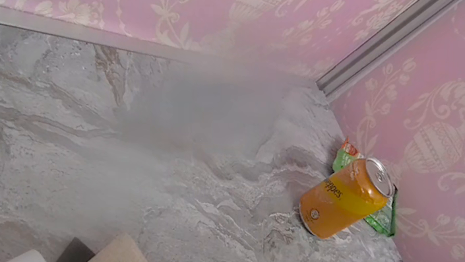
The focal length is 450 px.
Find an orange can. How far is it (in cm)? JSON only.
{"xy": [355, 193], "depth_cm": 54.3}
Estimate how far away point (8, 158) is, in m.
0.371
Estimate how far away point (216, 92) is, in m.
0.614
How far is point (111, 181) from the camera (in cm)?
42.9
